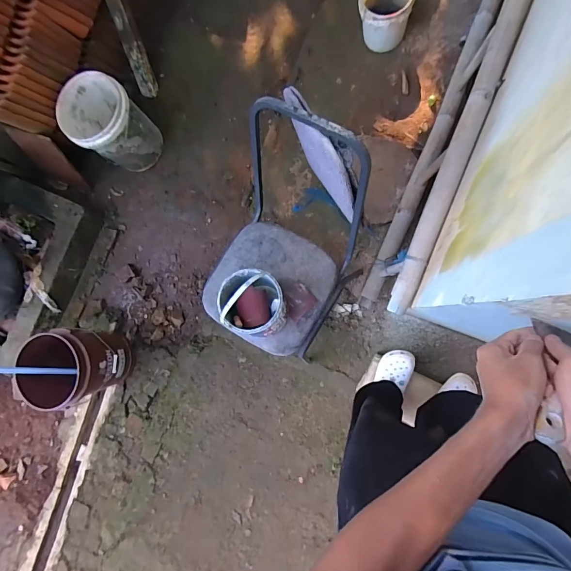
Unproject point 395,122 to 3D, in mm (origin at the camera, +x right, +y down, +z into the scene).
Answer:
(481, -709, 1567)

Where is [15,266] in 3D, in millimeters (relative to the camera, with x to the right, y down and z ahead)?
(-1382, -95, 1837)

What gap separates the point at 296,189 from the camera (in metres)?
1.63

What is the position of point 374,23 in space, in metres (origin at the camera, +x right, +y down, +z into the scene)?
(0.355, -1.042, 1.432)

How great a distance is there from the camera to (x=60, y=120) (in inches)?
58.51

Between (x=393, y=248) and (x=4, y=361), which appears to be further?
(x=4, y=361)

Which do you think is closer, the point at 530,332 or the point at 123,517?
the point at 530,332

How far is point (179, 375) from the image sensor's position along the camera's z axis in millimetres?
1686

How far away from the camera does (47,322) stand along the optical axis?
177.6 cm

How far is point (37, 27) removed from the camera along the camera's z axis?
141.0 cm

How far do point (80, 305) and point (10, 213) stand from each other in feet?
1.89

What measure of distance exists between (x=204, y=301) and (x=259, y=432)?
2.288 feet

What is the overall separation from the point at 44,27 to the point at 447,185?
65.26 inches

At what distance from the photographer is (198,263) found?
1.76 meters

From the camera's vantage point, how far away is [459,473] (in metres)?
0.35

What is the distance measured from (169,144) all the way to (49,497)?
5.987 feet

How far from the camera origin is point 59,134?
160.4 cm

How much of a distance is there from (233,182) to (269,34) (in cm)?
75.6

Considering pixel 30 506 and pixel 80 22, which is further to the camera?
pixel 30 506

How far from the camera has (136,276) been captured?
1804 millimetres

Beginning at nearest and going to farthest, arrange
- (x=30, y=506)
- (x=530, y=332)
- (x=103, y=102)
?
(x=530, y=332) < (x=103, y=102) < (x=30, y=506)

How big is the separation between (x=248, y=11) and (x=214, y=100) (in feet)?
1.58

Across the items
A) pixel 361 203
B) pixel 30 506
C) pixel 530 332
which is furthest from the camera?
pixel 30 506
